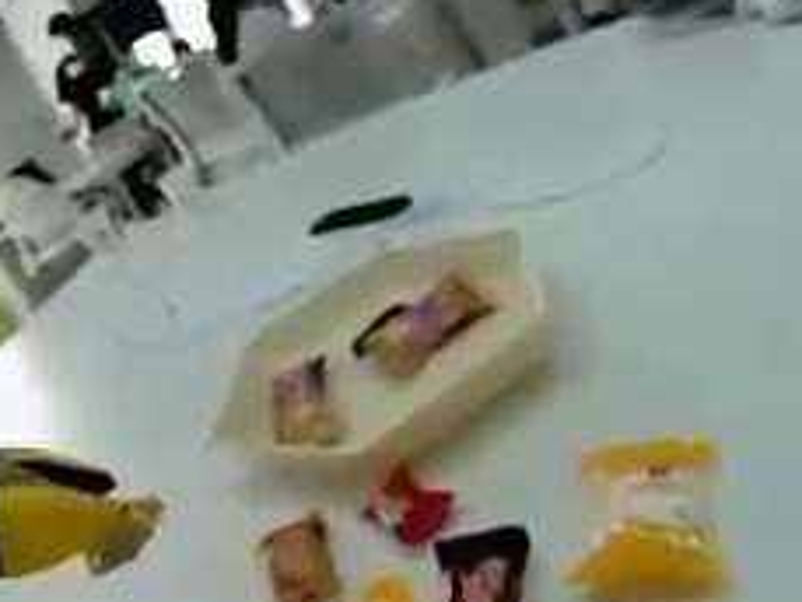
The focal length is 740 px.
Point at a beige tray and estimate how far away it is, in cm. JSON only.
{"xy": [401, 421], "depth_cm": 33.2}
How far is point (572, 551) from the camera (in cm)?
26.3
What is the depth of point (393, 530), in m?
0.31
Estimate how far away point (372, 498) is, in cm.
34.2
